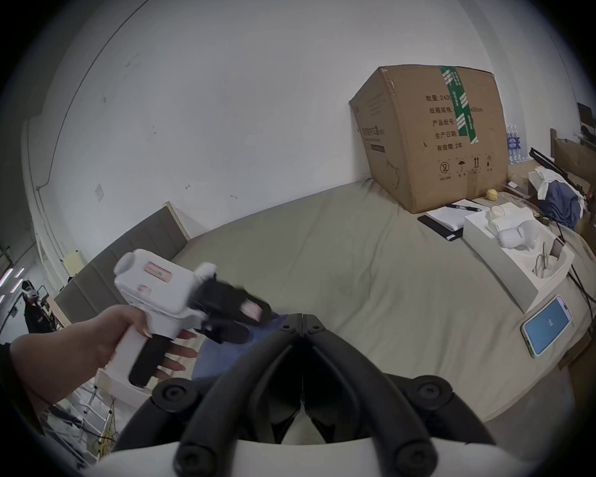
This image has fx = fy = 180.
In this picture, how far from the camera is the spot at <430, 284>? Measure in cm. 31.2 centimeters
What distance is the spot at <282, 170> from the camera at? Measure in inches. 44.2 inches
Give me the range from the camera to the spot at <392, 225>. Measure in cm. 54.6 centimeters
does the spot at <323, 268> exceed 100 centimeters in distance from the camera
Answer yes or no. No
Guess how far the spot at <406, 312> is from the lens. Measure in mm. 289 millimeters
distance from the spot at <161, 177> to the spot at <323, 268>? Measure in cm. 149.2 centimeters
